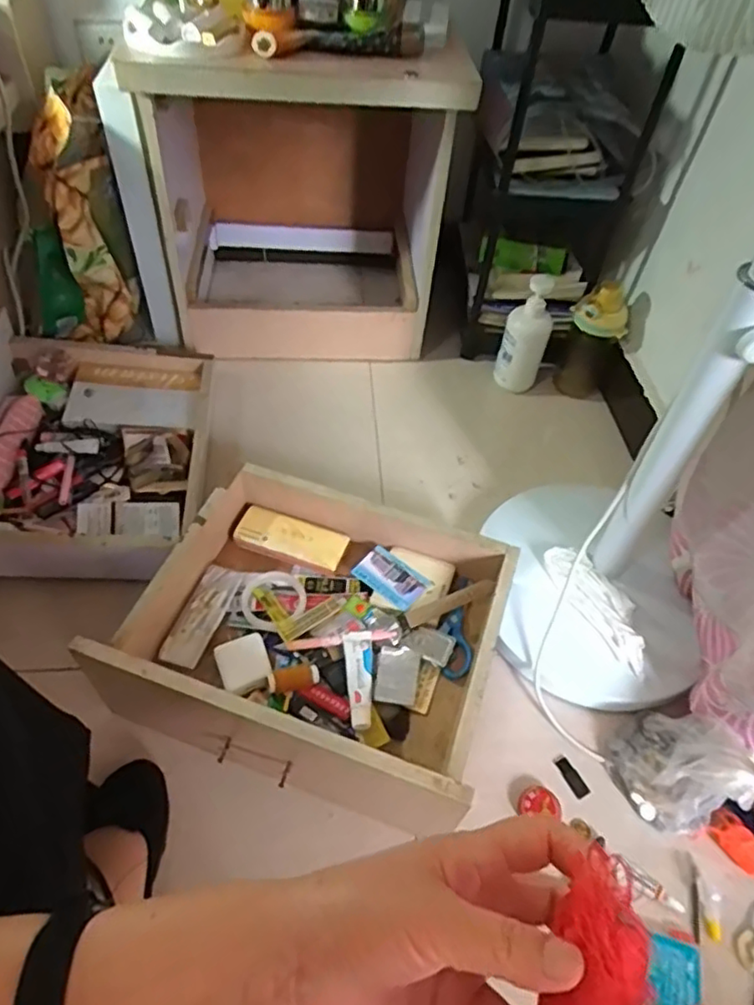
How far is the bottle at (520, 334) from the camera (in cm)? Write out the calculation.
Edge pixels: (546, 275), (508, 391)
True size ≈ 20.7 cm
Size in pixels = √((546 - 508)² + (391 - 275)²) = 122 px
Focal length ≈ 640 px
Distance = focal length · true size / size in pixels = 640 · 20.7 / 122 = 108.6 cm
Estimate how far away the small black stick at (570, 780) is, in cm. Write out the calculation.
Edge pixels: (557, 757), (585, 797)
True size ≈ 5.4 cm
Size in pixels = √((585 - 557)² + (797 - 757)²) = 49 px
Distance = focal length · true size / size in pixels = 640 · 5.4 / 49 = 70.5 cm
